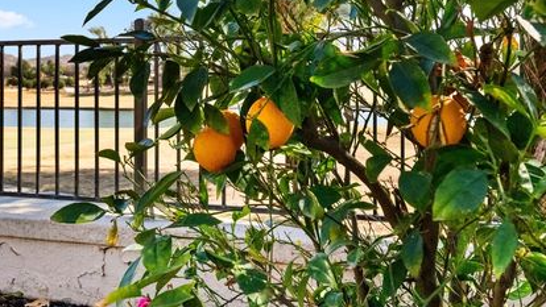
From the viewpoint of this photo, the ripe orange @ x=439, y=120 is 1.35m away.
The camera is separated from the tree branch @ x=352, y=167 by 1.51m.
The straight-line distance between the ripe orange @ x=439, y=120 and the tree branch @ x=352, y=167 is 0.21m.
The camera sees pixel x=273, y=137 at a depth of 1.39m.
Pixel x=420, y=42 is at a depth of 1.25m.
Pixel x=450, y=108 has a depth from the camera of 1.36m.
